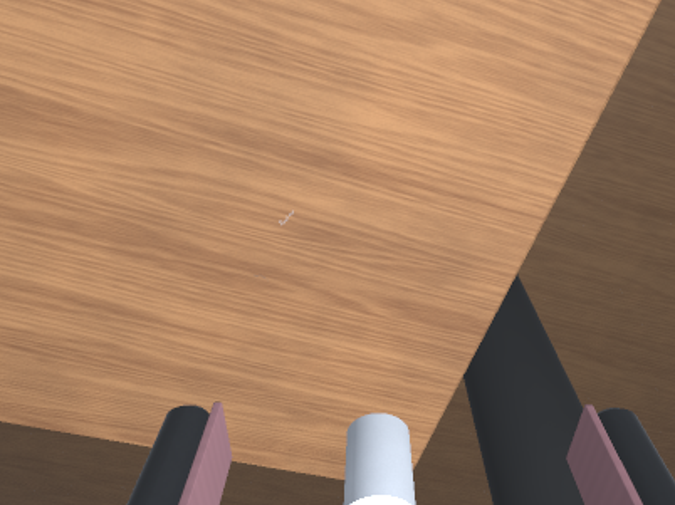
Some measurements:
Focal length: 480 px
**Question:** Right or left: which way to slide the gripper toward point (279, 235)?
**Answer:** left

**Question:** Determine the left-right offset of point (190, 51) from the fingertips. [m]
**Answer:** left: 0.062

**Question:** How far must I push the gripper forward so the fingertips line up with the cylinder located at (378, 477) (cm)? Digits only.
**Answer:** 4.7

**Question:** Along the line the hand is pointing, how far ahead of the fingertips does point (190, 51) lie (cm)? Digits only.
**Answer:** 8.2

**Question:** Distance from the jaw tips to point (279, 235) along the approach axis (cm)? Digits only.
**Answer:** 8.1

